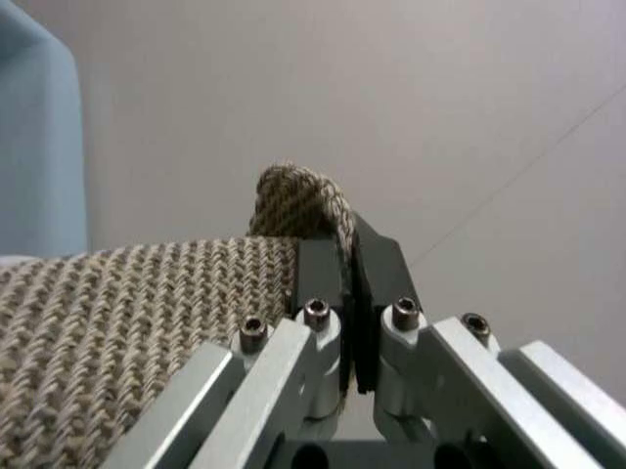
viewer distance to point column 576, row 310 - 57.0cm
point column 227, row 138 depth (from camera) - 90.5cm
estimated depth of point column 136, row 157 - 97.7cm
Euclidean distance point column 227, row 138 to point column 576, row 310 - 85.1cm
more distant of point column 318, row 110 / point column 498, row 297 - Point column 318, row 110
camera distance point column 267, row 59 minus point column 602, row 217 - 37.4cm
